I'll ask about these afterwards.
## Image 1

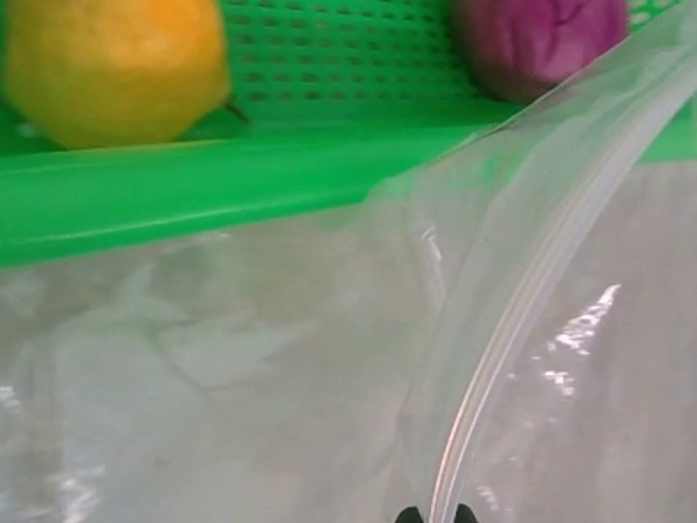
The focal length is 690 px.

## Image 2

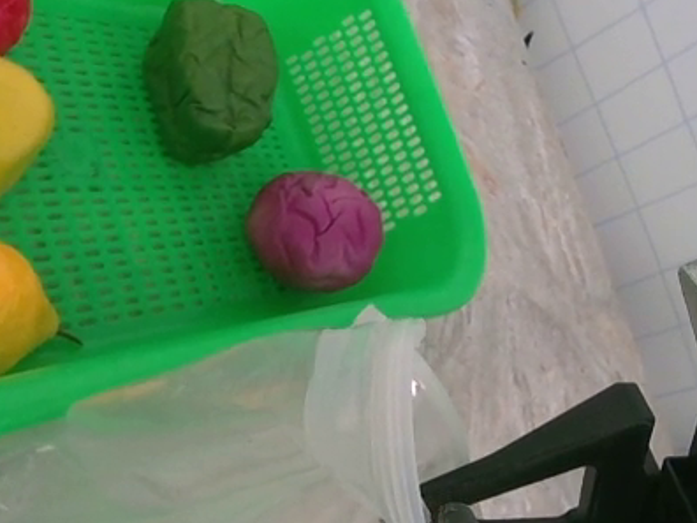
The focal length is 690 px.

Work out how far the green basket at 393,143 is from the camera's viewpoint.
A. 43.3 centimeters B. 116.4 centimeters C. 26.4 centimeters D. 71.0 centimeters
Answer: A. 43.3 centimeters
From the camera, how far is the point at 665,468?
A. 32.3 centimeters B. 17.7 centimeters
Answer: B. 17.7 centimeters
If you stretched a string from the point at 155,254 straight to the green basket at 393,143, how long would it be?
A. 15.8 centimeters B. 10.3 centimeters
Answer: A. 15.8 centimeters
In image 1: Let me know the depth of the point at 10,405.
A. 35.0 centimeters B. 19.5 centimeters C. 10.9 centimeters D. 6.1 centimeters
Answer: B. 19.5 centimeters
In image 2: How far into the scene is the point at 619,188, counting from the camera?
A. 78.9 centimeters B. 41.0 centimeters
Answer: A. 78.9 centimeters
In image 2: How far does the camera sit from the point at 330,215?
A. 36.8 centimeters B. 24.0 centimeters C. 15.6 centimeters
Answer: A. 36.8 centimeters
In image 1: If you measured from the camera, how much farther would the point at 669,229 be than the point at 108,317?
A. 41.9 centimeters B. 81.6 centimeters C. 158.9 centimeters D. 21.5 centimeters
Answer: D. 21.5 centimeters
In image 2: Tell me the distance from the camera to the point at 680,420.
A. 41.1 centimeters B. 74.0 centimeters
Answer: B. 74.0 centimeters
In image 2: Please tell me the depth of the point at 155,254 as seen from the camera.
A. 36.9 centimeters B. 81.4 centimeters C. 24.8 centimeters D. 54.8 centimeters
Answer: A. 36.9 centimeters
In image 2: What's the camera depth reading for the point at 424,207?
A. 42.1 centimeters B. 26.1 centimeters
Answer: A. 42.1 centimeters
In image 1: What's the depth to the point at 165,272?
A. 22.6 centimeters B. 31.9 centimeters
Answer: A. 22.6 centimeters
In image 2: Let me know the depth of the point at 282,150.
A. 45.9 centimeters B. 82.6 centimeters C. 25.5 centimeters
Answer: A. 45.9 centimeters
